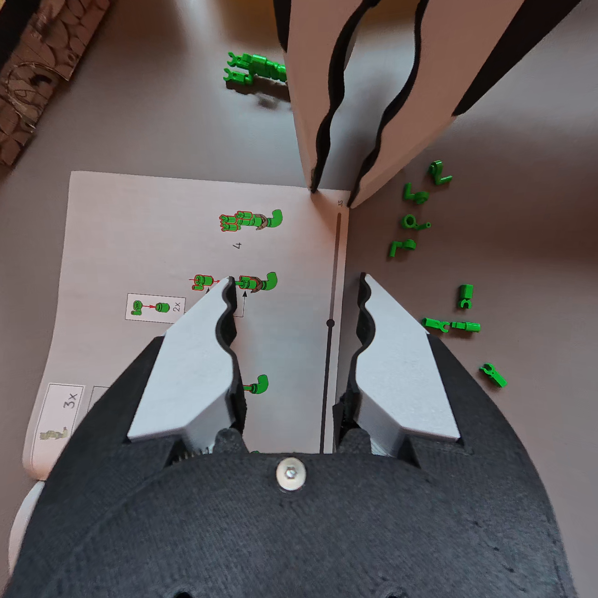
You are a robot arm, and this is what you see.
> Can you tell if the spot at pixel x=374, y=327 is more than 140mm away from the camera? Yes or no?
no
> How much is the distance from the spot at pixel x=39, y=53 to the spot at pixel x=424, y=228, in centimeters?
24.1cm
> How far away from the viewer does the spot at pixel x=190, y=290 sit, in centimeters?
15.4cm
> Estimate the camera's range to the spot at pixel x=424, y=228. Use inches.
5.8in
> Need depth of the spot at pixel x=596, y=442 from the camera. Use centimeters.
14.6cm
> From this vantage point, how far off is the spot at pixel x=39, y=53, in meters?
0.142m
